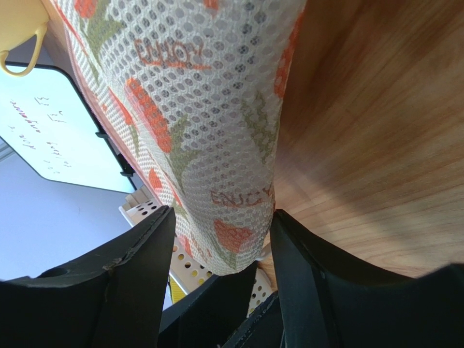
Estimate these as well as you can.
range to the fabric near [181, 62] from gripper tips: 85 millimeters.
